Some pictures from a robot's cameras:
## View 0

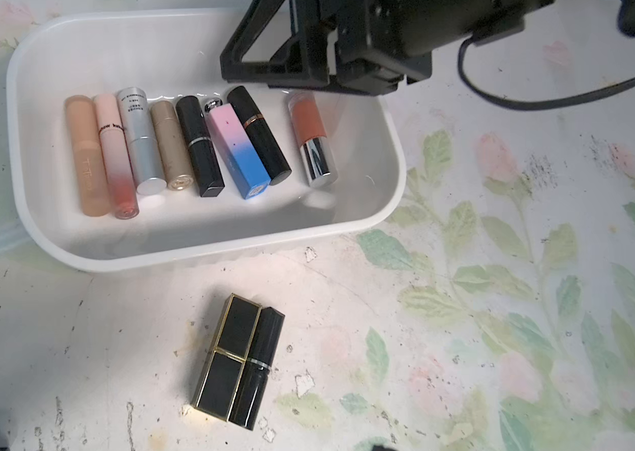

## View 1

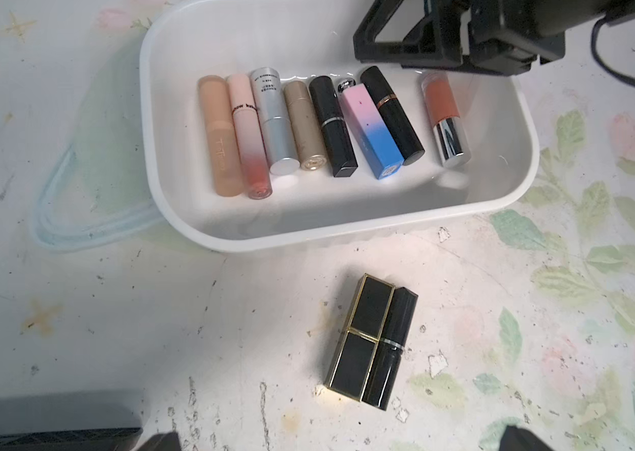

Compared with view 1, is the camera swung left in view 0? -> no
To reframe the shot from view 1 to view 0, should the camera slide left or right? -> right
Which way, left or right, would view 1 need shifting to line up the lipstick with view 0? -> left
